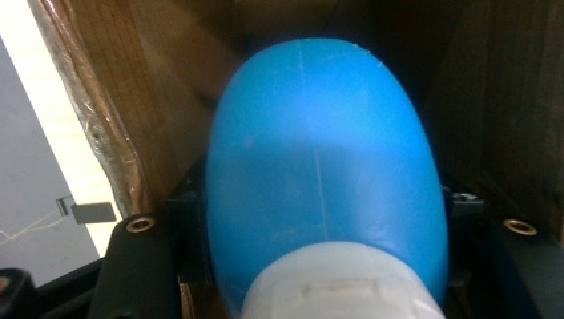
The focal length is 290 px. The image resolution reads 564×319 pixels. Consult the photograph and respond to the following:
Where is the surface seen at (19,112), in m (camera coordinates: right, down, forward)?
(-0.888, -0.160, 0.966)

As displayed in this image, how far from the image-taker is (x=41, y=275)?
1.22 meters

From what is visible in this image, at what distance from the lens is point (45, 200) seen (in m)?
1.08

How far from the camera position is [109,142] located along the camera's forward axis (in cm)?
6.7

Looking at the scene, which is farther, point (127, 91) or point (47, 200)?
point (47, 200)

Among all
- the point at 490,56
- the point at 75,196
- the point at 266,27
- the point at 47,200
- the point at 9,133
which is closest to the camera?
the point at 490,56

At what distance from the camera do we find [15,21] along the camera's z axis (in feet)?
0.79

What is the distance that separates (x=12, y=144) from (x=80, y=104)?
4.371 ft

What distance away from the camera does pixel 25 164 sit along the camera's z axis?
1043mm

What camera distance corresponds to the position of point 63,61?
0.186ft

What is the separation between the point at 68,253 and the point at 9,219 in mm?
252

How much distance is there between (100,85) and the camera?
0.206 feet

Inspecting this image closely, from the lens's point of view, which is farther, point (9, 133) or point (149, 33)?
point (9, 133)

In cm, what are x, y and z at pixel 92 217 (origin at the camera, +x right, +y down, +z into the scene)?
(-19.6, 5.9, 29.5)

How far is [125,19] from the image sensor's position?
2.91 inches

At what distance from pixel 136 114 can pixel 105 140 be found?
1.3cm

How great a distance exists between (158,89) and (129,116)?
19 mm

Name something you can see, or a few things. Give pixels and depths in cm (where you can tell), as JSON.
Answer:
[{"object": "cardboard box", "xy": [100, 125], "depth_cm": 6.4}, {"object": "blue plastic bottle", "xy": [322, 153]}, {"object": "white cap", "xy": [339, 285]}]
